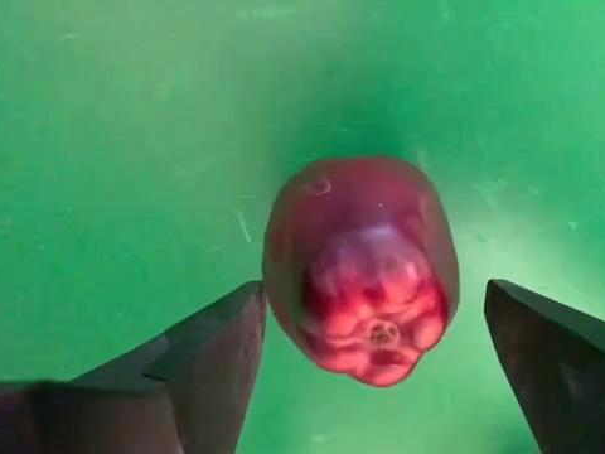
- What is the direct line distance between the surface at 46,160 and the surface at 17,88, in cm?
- Roughly 3.0 cm.
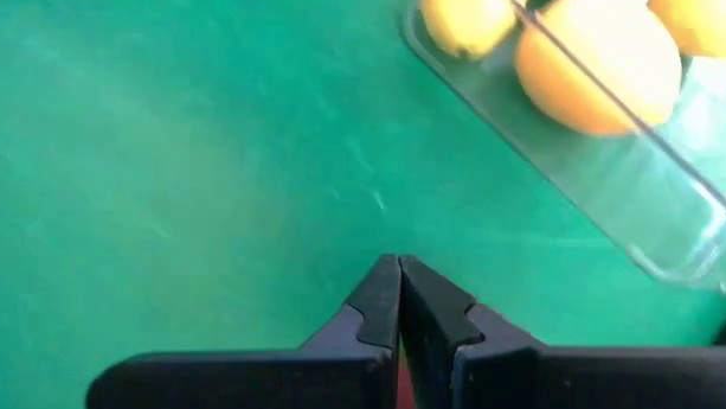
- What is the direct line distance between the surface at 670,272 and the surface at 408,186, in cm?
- Roughly 15.6 cm.
